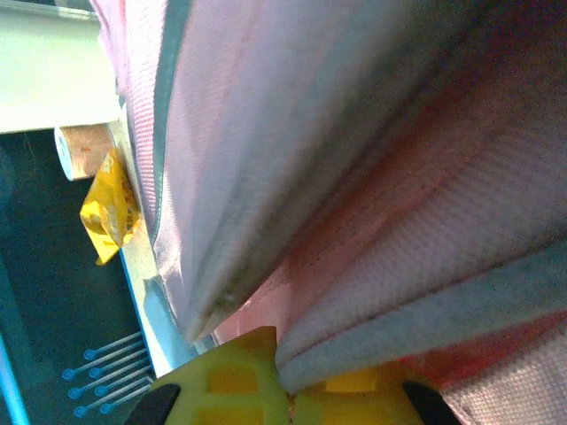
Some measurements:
1. I'm trying to tell which is farther from the camera, pixel (103,122) or pixel (120,343).
Probably pixel (120,343).
2. How far away from the viewer does pixel (2,135) sit?
57.9 centimeters or so.
3. Checking: how far is pixel (67,126) from pixel (2,135)?
roughly 21.0 centimeters
4. what is distance between pixel (120,343) and pixel (129,221)
Looks like 33.5 centimeters.
5. Which is nearer to us in this shot, pixel (21,212) or pixel (67,126)?
That's pixel (67,126).
6. Give me the range from the camera to pixel (129,221).
Around 47.0 centimeters.
